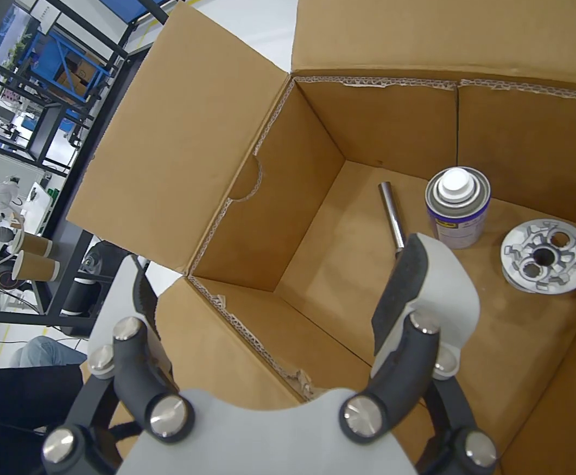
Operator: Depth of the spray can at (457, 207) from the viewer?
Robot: ~19.3 centimeters.
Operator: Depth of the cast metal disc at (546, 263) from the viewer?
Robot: ~19.0 centimeters.
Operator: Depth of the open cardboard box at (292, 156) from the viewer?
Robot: ~28.9 centimeters.
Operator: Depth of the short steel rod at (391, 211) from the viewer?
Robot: ~30.5 centimeters.
